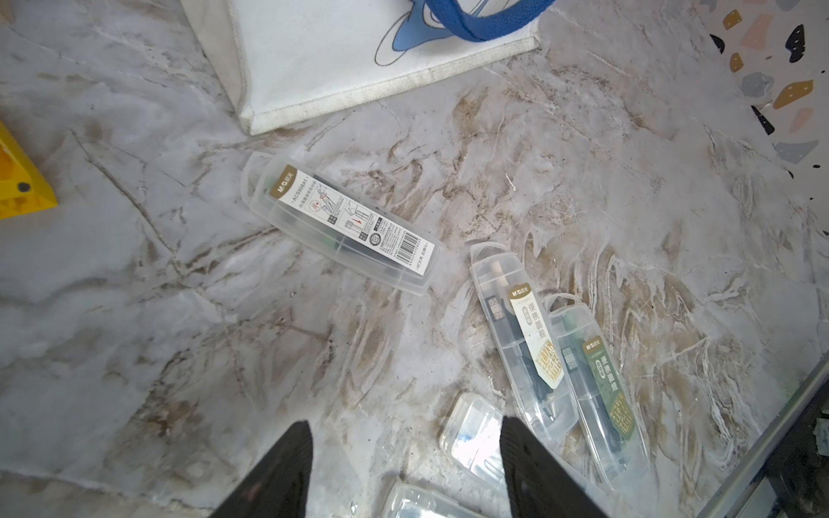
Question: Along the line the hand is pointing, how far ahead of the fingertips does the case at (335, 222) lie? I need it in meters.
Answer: 0.121 m

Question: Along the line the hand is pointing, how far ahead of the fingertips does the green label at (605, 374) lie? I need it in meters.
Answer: 0.104 m

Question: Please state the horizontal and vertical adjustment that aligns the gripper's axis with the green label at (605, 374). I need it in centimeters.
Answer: Right by 15.2 cm, down by 8.3 cm

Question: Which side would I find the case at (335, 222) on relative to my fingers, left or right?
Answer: Left

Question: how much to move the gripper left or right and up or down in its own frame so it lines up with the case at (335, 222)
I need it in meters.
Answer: Left by 0.049 m, up by 0.027 m

